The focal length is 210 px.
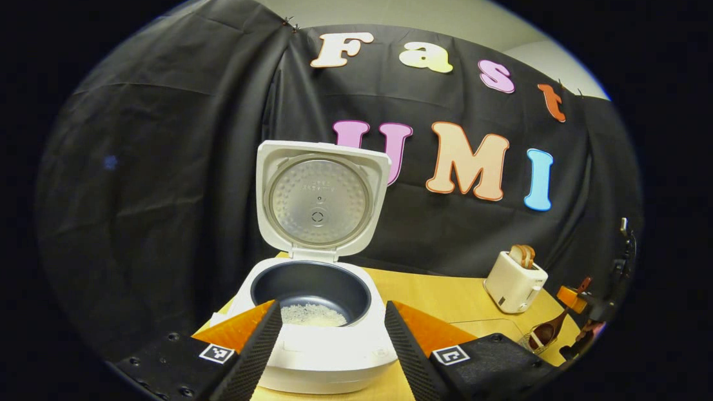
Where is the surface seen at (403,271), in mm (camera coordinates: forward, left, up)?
(766, -196, -316)

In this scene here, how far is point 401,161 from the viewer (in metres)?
0.710

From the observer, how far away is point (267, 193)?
0.332 metres

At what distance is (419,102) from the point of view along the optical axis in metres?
0.660

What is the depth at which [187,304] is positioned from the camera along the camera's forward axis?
0.388 meters

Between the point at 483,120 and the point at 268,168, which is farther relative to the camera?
the point at 483,120

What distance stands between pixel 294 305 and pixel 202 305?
0.436 metres

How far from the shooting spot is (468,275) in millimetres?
714

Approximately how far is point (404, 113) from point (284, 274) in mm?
689

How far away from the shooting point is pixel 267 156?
307mm

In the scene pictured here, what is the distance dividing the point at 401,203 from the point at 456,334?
0.667 meters

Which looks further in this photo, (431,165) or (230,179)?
(431,165)

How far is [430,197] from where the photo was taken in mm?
715

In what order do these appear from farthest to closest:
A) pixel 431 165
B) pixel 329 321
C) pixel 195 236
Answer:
pixel 431 165
pixel 195 236
pixel 329 321

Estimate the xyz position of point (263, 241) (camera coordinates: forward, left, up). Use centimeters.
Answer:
(78.2, 38.8, -19.2)

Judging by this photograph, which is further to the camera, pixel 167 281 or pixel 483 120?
pixel 483 120

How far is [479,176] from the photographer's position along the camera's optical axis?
0.662 meters

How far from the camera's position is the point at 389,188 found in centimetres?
73.7

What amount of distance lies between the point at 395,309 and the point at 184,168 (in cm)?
59.9

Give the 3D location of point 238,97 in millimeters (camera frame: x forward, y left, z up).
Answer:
(564, 403, 433)

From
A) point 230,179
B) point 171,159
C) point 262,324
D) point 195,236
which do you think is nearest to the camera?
point 262,324

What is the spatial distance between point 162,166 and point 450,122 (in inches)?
35.61

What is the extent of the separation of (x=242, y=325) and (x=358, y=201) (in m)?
0.294
